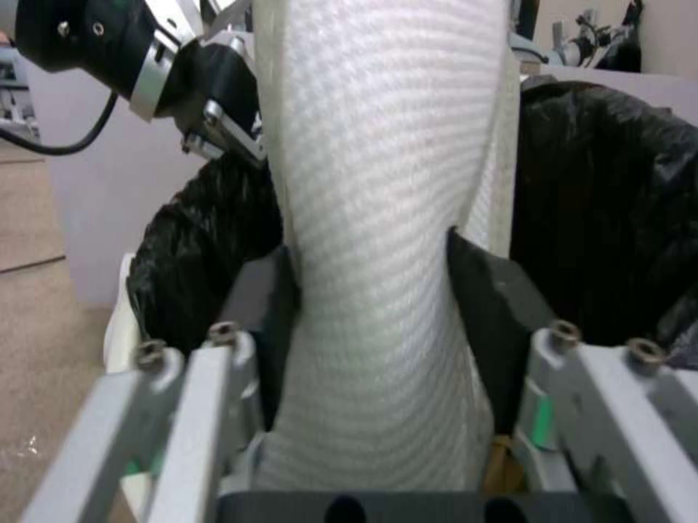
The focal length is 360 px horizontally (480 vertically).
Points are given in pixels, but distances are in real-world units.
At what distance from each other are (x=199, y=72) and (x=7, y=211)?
1.323 metres

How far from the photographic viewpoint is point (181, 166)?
0.641m

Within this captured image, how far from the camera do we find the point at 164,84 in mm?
197

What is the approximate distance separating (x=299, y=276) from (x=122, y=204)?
0.675 m

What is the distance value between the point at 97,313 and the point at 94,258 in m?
0.093

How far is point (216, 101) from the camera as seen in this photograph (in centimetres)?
20.2

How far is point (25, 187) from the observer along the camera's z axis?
49.41 inches

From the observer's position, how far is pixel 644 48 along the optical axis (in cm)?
129.1

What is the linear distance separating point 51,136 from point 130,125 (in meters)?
0.128

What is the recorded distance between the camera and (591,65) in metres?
1.052

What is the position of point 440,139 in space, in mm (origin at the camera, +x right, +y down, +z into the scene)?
(31, -31, 121)

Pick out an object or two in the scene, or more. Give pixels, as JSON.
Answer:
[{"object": "slipper", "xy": [385, 217]}]

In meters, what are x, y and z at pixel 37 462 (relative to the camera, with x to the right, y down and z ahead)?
(-0.407, 0.197, 0.458)

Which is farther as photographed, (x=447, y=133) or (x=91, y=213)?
(x=91, y=213)

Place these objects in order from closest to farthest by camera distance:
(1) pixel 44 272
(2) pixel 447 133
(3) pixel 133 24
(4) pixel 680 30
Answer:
(2) pixel 447 133
(3) pixel 133 24
(1) pixel 44 272
(4) pixel 680 30

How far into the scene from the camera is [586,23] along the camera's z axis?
1.044 metres

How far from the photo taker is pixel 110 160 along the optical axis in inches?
24.52

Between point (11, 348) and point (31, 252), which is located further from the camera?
point (31, 252)
